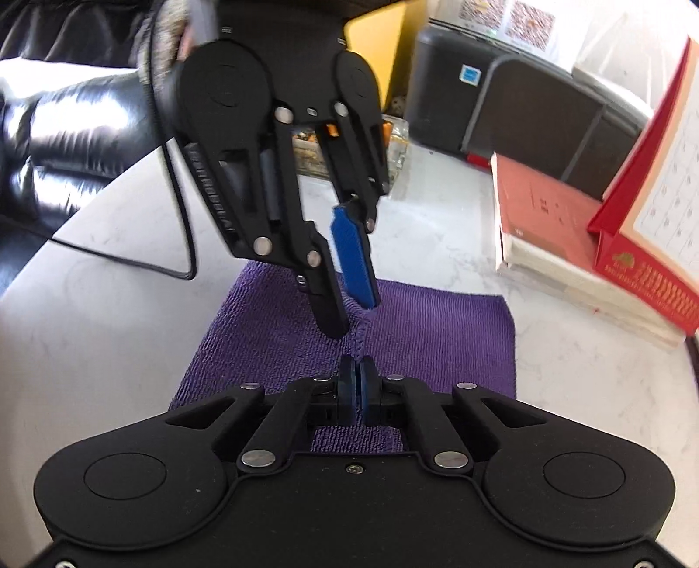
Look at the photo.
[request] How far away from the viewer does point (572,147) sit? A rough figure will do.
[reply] 30 centimetres, roughly.
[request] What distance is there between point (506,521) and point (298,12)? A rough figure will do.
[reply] I'd say 18 centimetres.
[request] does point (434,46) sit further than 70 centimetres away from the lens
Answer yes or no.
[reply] no
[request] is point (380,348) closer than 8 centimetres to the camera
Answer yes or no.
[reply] no
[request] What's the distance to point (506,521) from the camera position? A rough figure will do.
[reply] 4 centimetres from the camera.
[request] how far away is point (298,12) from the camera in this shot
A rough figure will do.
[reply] About 11 centimetres from the camera.
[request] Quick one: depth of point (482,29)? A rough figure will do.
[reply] Close to 32 centimetres.
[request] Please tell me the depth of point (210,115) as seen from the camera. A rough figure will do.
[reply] Around 9 centimetres.
